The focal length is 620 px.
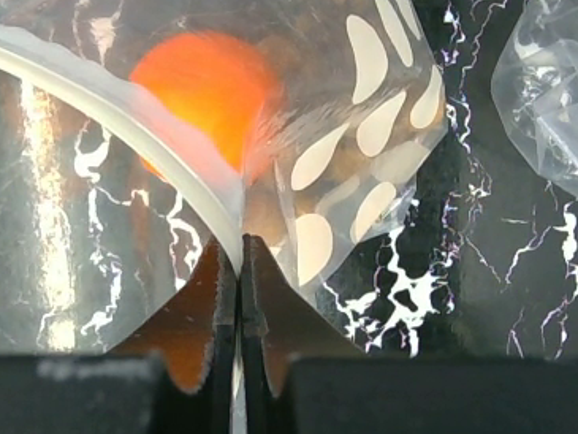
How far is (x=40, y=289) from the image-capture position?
0.380 meters

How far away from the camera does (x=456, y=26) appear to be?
0.347 m

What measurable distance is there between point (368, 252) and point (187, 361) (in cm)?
31.0

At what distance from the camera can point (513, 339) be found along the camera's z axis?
400 millimetres

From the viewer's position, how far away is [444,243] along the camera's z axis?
0.381 meters

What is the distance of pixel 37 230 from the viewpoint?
36.8 centimetres

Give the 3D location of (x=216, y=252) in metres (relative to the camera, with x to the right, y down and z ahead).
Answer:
(-0.015, 0.007, 0.129)

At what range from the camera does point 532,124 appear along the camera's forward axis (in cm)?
28.5

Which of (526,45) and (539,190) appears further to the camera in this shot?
(539,190)

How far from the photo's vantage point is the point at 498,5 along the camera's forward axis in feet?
1.131

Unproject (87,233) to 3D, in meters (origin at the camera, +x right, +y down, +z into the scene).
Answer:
(-0.122, 0.010, 0.371)

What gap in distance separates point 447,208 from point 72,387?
35.7cm

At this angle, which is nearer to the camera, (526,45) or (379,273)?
(526,45)

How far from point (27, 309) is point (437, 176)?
0.867 feet

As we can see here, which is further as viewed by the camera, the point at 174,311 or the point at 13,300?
the point at 13,300

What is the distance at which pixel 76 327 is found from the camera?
1.272ft

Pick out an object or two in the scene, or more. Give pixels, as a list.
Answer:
- orange (200, 89)

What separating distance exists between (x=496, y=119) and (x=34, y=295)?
299mm
